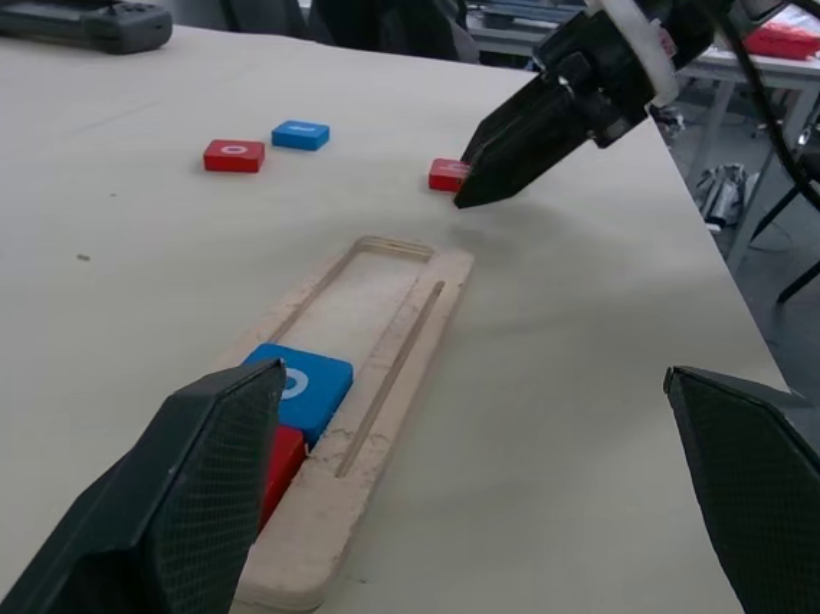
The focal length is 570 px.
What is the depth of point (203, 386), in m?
0.084
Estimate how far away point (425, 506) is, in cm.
14.1
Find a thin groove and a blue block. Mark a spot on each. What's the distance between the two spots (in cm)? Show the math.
Thin groove: at (410, 341), depth: about 18.2 cm
Blue block: at (291, 135), depth: about 34.9 cm
Difference in the image plane: about 15.3 cm
Depth difference = 34.9 - 18.2 = 16.7 cm
Distance = sqrt(difference in the image plane^2 + depth difference^2) = sqrt(15.3^2 + 16.7^2) = 22.6 cm
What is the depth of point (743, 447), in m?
0.078
